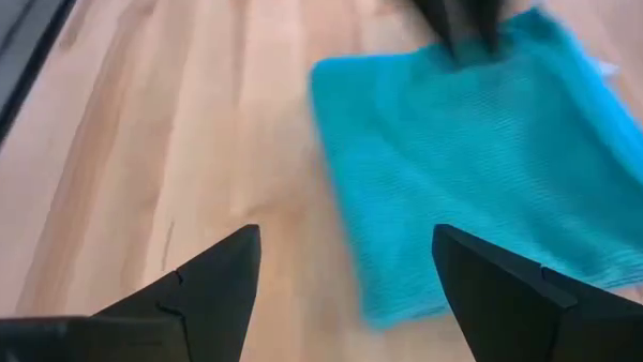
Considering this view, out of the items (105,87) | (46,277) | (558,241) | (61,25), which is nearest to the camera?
(558,241)

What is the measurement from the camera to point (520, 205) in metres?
0.152

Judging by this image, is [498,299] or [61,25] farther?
[61,25]

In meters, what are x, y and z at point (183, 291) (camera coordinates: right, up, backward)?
(-0.025, -0.020, -0.063)

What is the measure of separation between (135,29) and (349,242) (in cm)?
28.8

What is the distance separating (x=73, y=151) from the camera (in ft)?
0.814

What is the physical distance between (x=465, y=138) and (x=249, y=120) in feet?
0.432

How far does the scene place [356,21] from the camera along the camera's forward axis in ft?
0.836

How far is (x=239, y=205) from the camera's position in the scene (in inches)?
7.70

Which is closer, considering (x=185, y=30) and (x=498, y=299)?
(x=498, y=299)

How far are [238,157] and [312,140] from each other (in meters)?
0.047

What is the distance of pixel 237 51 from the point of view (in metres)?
0.266

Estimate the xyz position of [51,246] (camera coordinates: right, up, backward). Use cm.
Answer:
(-16.2, -4.0, -20.9)

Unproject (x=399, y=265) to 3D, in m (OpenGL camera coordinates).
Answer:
(0.033, -0.036, -0.147)

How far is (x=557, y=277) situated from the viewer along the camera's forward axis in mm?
73

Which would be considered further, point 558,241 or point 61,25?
point 61,25

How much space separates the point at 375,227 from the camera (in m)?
0.158

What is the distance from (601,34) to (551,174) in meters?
0.112

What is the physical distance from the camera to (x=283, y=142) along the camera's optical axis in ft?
0.694

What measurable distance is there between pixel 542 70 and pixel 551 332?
164mm

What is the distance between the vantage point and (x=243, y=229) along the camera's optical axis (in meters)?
0.099

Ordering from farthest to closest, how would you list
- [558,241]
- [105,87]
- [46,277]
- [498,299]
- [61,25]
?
[61,25], [105,87], [46,277], [558,241], [498,299]

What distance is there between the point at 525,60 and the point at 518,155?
0.195 feet
